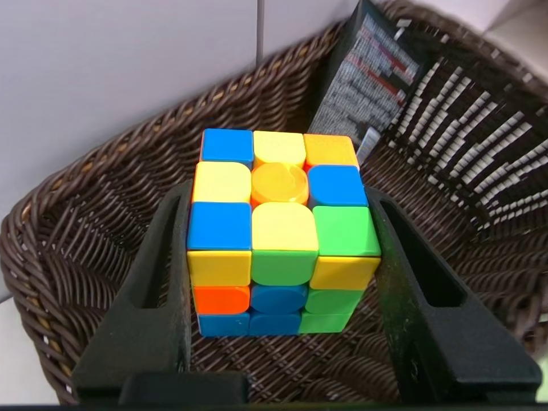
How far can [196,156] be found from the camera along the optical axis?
0.735 ft

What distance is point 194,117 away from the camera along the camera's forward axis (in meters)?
0.201

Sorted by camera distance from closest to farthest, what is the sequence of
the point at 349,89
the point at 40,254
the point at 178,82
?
the point at 40,254, the point at 178,82, the point at 349,89

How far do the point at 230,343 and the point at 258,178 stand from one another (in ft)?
0.498

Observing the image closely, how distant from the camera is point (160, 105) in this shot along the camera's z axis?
8.00 inches

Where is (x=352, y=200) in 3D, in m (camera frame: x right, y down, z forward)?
(0.026, -0.002, 0.127)

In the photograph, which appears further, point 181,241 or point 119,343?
point 181,241

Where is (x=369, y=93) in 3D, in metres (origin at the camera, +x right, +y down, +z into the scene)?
(0.061, -0.072, 0.242)

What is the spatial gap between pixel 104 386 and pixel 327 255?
0.228 ft

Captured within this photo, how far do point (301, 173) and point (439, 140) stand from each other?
0.195 metres

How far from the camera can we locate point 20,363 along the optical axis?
231mm

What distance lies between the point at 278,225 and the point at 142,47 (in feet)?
0.377

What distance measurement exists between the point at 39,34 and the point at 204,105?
0.282 feet

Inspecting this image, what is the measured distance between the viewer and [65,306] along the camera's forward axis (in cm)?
15.8

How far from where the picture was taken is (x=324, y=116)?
0.772ft

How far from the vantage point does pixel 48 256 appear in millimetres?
166

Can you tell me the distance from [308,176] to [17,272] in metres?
0.133

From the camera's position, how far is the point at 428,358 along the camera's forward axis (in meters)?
0.083

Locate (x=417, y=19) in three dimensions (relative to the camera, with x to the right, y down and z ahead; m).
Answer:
(0.095, -0.124, 0.251)

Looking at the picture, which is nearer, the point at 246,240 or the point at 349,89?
the point at 246,240

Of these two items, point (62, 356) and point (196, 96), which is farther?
point (196, 96)

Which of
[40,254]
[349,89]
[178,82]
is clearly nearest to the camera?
[40,254]

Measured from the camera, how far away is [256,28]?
0.205 m
